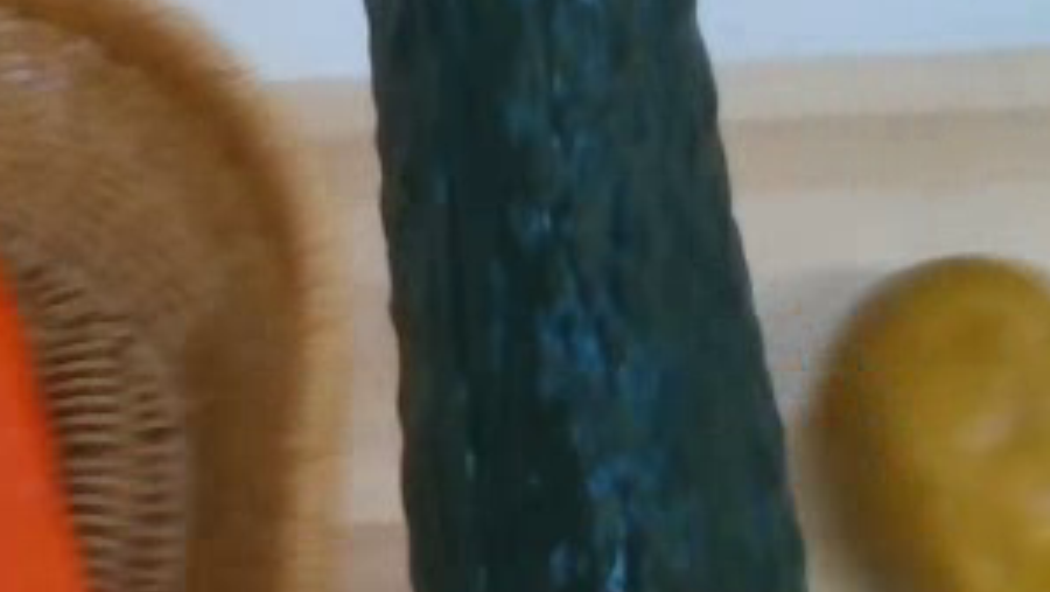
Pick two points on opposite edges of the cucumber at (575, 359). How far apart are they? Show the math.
Actual size ~ 3.0 cm
Edges: (399, 385), (756, 333)
Size in pixels = sqrt((756 - 399)**2 + (385 - 333)**2) = 361 px
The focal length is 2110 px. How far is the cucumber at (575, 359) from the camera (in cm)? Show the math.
Distance from the camera = focal length * actual size / size in pixels = 2110 * 3.0 / 361 = 17.5 cm
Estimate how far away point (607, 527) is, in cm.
16.4
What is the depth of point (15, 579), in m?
0.447
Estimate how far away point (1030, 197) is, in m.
0.520
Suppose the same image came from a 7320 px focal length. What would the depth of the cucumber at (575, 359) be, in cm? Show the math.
Distance from the camera = focal length * actual size / size in pixels = 7320 * 3.0 / 361 = 60.8 cm
